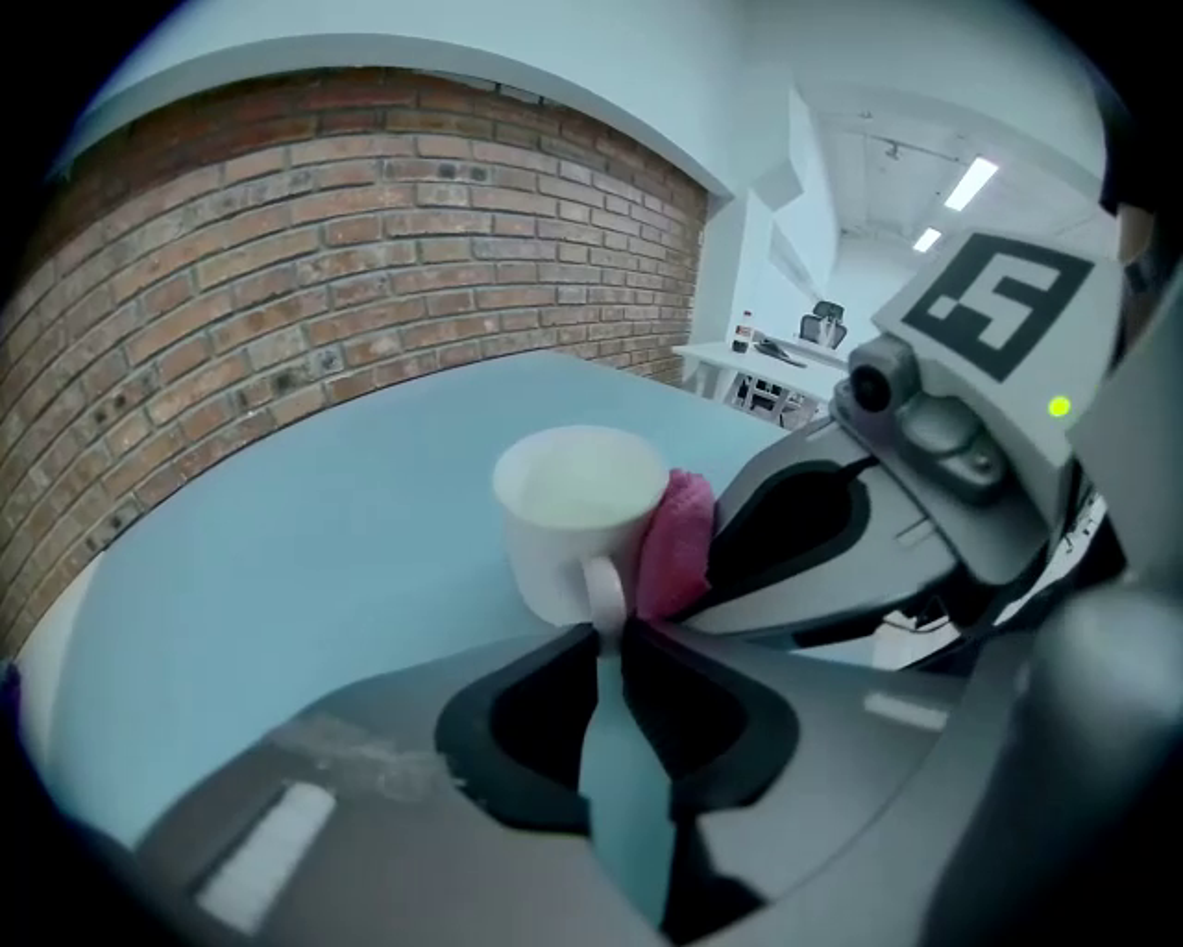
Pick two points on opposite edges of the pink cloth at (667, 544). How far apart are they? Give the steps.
Real span ~ 2.7 cm
Edge pixels: (643, 543), (708, 547)
Span in pixels = sqrt((708 - 643)**2 + (547 - 543)**2) = 65 px
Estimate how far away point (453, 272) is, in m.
0.468
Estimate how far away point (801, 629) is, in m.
0.072
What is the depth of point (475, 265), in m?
0.491
